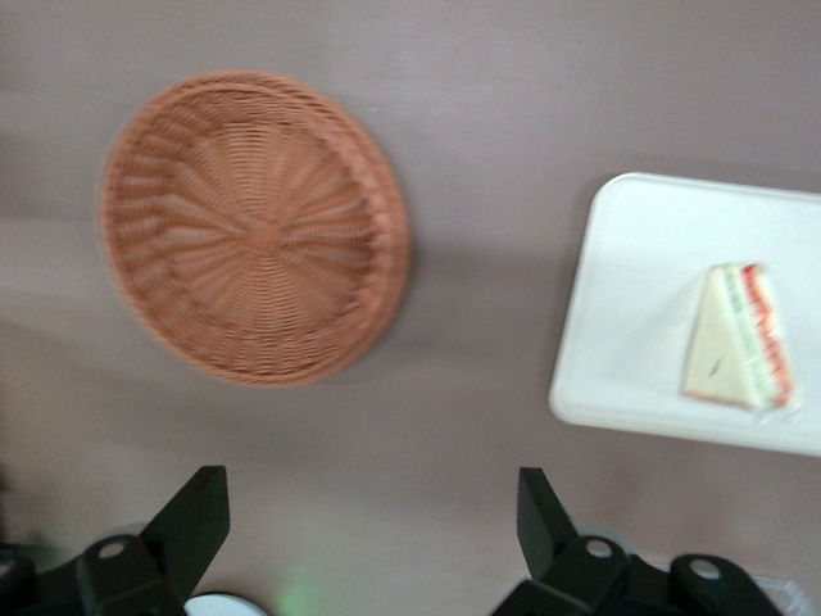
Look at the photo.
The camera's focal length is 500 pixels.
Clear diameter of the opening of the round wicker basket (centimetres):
27.6
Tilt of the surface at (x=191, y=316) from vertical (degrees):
42
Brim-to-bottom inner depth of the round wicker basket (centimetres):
4.4
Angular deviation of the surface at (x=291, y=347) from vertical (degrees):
36
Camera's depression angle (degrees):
72
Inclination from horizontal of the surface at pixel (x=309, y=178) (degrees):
2
